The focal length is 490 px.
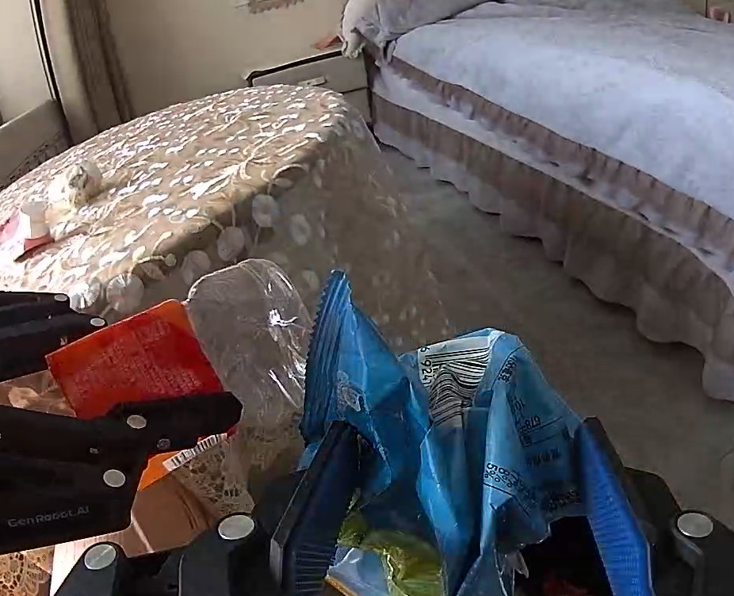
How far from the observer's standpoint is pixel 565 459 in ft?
0.332

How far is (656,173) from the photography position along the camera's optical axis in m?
0.628

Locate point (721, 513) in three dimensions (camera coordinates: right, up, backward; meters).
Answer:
(0.497, -0.316, -0.515)

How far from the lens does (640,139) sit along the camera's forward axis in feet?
2.125

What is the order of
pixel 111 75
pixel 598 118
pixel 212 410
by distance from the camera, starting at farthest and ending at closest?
1. pixel 111 75
2. pixel 598 118
3. pixel 212 410

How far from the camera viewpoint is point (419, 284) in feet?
1.894

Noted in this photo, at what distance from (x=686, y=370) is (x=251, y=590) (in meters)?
0.902

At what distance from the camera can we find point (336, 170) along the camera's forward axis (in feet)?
1.389

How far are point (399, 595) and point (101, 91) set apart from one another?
197.8 cm

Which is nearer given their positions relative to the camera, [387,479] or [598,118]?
[387,479]

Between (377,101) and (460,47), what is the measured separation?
0.658 metres

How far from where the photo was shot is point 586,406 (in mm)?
744

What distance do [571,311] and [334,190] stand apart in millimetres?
693

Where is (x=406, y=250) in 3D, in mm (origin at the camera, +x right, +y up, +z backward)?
(44, 54, -547)

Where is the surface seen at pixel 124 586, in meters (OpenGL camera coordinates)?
(-0.042, -0.045, -0.062)

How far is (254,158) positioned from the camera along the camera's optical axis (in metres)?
0.399

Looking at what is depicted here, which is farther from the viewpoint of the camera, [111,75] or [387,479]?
[111,75]

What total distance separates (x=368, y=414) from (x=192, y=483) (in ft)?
0.879

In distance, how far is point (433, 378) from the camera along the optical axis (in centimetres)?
10.9

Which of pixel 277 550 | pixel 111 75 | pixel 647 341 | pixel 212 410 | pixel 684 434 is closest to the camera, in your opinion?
pixel 277 550

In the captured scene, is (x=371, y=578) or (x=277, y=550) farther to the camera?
(x=371, y=578)

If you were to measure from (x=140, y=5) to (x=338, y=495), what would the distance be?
224.2 cm

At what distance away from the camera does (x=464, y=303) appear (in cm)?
103.8
